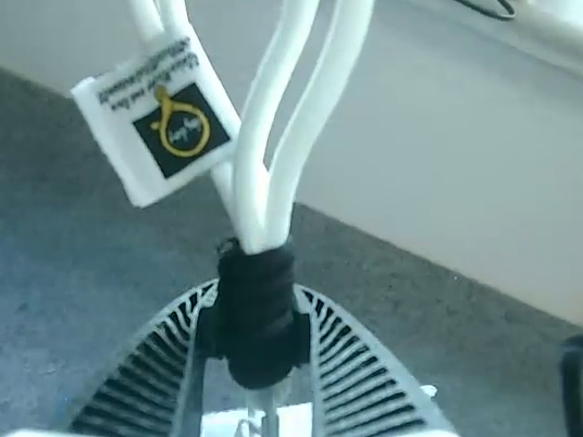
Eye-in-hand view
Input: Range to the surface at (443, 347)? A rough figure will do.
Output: Approximately 18 in.
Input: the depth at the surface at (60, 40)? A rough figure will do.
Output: Estimated at 19 in.
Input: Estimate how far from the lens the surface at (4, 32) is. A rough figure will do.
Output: Roughly 19 in from the viewpoint.
